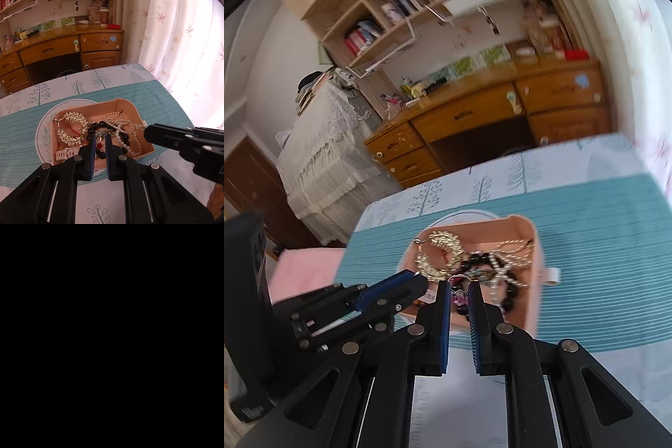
Which of the white watch strap near (65, 153) and the red stone near (99, 145) is at the greater distance from the camera?
(1) the red stone (2) the white watch strap
1
I want the depth gap: how far behind the pink open box near (132, 110) is point (165, 111)?
(1) 2.4 centimeters (2) 8.9 centimeters (3) 3.7 centimeters (4) 5.7 centimeters
4
please estimate depth for point (165, 165)
(1) 19.6 centimeters (2) 71.0 centimeters (3) 37.3 centimeters (4) 10.3 centimeters
1
Compute the depth difference, point (46, 31) minus point (127, 77).
(1) 31.0 centimeters (2) 15.2 centimeters (3) 7.5 centimeters (4) 3.7 centimeters
1
how far away is point (48, 165) from the camera in this shot
(1) 3.4 centimeters (2) 6.2 centimeters
2
Along the viewing direction, how far away is point (29, 145)?
(1) 18.3 centimeters (2) 9.4 centimeters
1
How far off is point (15, 141) from whoever took this picture?
(1) 10.3 centimeters (2) 17.8 centimeters
2
Next, the distance between the pink open box near (132, 110) and the red stone near (99, 145).
(1) 10.1 centimeters (2) 17.9 centimeters (3) 5.7 centimeters (4) 3.2 centimeters
1
